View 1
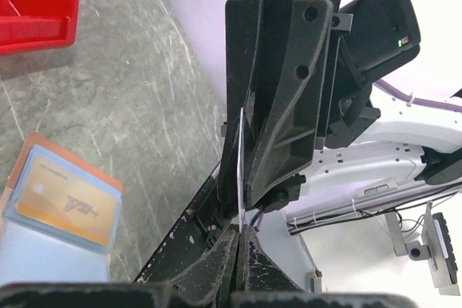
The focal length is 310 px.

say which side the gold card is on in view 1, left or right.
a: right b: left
b: left
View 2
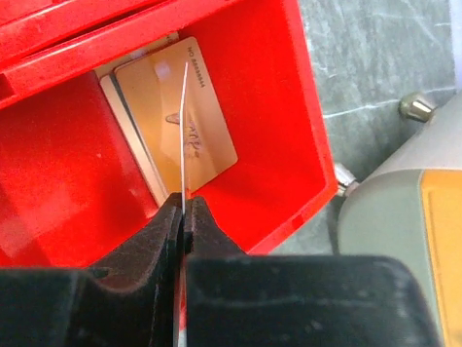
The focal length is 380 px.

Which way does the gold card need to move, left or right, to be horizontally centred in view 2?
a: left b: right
b: right
